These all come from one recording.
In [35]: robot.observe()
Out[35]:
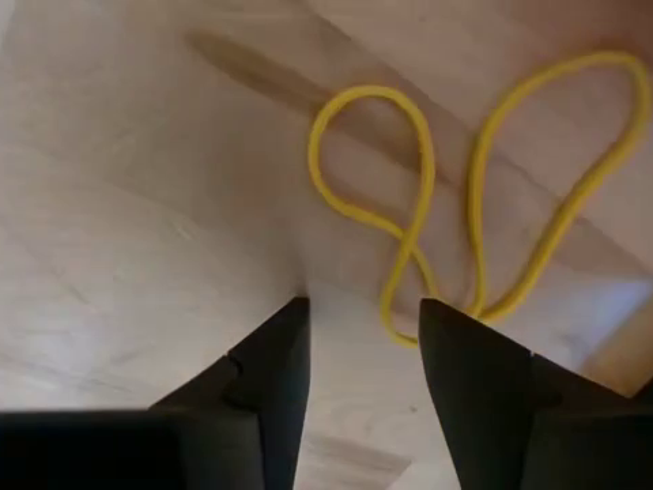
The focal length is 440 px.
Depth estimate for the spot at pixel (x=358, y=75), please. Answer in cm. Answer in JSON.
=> {"value_cm": 8.5}
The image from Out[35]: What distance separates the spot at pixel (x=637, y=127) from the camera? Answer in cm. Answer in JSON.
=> {"value_cm": 10.5}
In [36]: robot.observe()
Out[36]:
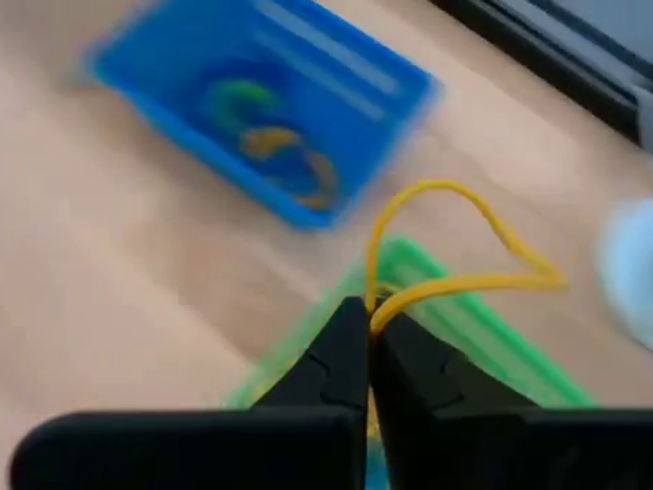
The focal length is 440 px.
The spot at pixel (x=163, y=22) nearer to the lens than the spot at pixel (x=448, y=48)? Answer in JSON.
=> {"value": true}
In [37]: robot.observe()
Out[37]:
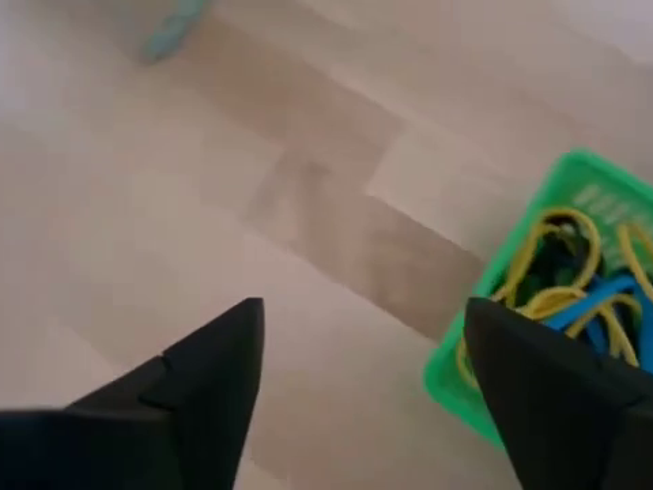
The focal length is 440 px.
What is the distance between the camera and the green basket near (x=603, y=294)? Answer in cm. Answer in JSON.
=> {"value_cm": 16.5}
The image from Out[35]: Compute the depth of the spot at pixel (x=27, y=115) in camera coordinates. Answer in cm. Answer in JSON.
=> {"value_cm": 7.6}
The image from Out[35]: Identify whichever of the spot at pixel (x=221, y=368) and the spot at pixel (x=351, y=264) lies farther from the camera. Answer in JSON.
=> {"value": "spot at pixel (x=351, y=264)"}
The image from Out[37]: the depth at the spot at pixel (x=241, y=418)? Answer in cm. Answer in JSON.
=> {"value_cm": 8.6}
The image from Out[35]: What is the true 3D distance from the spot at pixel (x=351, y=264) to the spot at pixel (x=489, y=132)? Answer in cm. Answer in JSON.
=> {"value_cm": 4.3}
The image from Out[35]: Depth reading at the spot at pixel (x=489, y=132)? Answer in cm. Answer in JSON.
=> {"value_cm": 9.6}
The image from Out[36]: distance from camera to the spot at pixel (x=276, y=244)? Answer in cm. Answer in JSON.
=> {"value_cm": 26.6}
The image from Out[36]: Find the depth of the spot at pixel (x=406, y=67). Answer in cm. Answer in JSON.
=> {"value_cm": 24.8}
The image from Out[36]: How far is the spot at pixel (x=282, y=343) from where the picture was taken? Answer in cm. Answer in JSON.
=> {"value_cm": 24.7}
